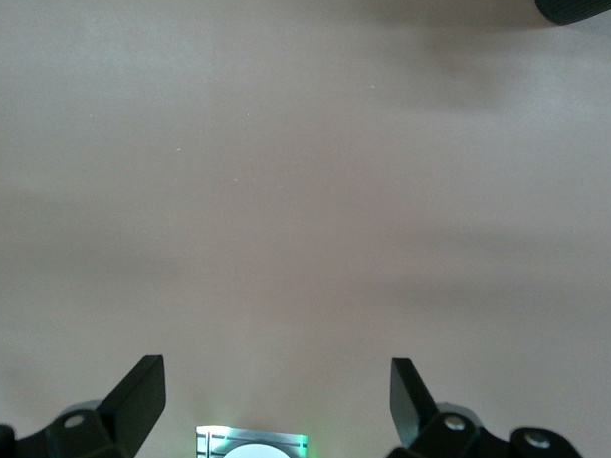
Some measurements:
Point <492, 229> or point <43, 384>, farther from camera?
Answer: Between point <492, 229> and point <43, 384>, the more distant from the lens is point <43, 384>.
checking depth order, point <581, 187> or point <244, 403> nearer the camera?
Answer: Out of point <581, 187> and point <244, 403>, closest to the camera is point <581, 187>.
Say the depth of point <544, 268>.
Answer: From where the picture was taken, point <544, 268> is about 574 millimeters away.
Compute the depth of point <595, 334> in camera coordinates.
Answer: The picture puts point <595, 334> at a depth of 599 millimeters.
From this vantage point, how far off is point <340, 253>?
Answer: The distance between the camera and point <340, 253> comes out to 581 millimeters.
